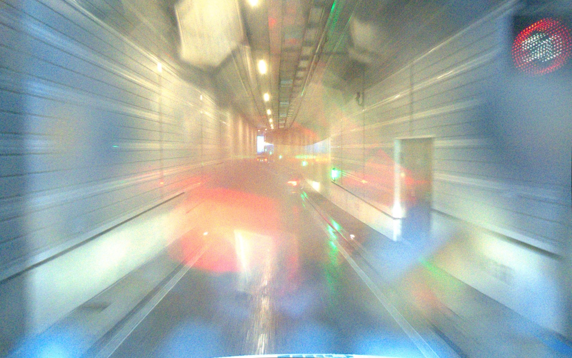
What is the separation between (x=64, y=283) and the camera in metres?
4.93

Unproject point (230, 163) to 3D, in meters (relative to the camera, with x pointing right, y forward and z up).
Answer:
(-2.82, 22.35, 0.54)

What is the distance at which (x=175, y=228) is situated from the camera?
403 inches

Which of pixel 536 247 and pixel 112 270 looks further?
pixel 112 270

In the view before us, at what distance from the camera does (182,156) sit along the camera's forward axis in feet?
36.2

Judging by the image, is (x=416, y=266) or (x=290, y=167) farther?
(x=290, y=167)

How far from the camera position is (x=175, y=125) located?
10.5 metres

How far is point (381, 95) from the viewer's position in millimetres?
12098

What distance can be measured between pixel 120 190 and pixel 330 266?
3.67m

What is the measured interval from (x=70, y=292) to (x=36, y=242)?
3.02ft

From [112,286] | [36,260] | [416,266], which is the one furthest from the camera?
[416,266]

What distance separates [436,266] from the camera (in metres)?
7.83

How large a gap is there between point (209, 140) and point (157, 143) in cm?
706

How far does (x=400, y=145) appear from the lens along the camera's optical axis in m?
10.7

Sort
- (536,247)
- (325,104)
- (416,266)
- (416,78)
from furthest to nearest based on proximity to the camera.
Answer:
(325,104) > (416,78) > (416,266) > (536,247)

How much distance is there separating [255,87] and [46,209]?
15701 millimetres

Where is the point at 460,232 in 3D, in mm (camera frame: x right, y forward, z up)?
(2495, 7066, -789)

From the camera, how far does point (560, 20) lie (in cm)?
427

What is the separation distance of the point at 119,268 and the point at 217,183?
10941 millimetres

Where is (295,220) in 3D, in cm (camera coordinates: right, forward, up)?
(23, 2289, -199)

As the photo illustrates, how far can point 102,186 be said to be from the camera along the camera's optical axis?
19.6ft

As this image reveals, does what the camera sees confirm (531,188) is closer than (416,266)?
Yes

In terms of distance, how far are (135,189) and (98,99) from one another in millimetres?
1869
